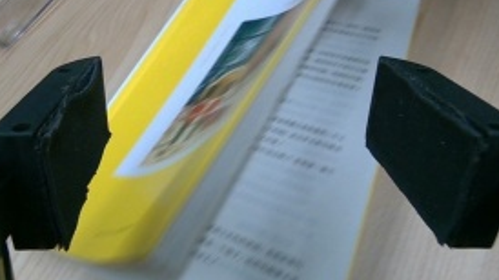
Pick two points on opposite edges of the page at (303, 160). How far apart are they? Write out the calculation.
True size ≈ 5.9 cm
Edges: (261, 136), (366, 195)
Size in the image = √((366 - 261)² + (195 - 136)²) = 120 px
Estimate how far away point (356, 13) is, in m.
0.26
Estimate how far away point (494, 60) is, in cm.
21.9
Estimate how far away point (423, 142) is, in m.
0.08
